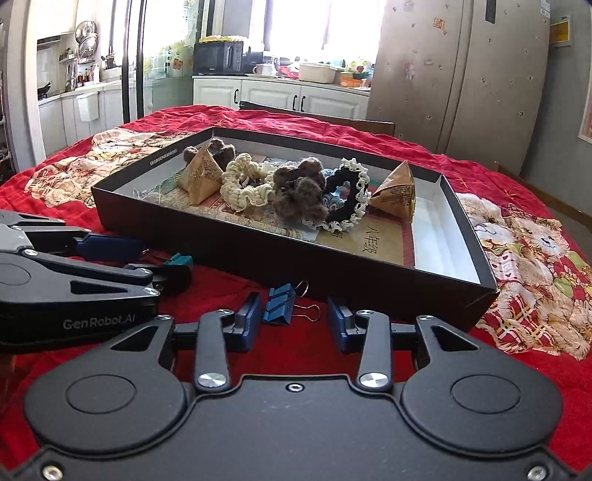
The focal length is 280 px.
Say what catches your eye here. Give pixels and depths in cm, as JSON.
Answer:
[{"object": "blue binder clip", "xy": [278, 304], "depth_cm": 15.5}]

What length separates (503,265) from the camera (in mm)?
218

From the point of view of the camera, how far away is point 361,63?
5.228 feet

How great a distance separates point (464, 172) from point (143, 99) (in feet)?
6.417

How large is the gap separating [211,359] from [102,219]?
0.682 feet

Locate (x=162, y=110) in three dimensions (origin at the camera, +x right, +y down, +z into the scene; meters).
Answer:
(-0.339, -0.315, 0.599)

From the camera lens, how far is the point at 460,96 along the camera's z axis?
1.039 meters

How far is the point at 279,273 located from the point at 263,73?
1.984m

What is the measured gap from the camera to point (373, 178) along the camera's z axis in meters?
0.330

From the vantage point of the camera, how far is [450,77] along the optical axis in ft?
3.315

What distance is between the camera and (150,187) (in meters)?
0.265

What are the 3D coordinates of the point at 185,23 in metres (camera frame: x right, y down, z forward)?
(-0.889, -1.699, 1.622)

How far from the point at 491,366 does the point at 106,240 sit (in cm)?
21.2

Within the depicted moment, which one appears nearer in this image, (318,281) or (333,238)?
(318,281)

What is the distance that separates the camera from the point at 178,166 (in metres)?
0.306

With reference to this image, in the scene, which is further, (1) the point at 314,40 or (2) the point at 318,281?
(1) the point at 314,40

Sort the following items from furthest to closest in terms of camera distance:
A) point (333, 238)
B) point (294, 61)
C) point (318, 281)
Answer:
point (294, 61), point (333, 238), point (318, 281)

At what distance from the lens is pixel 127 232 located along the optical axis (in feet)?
0.651
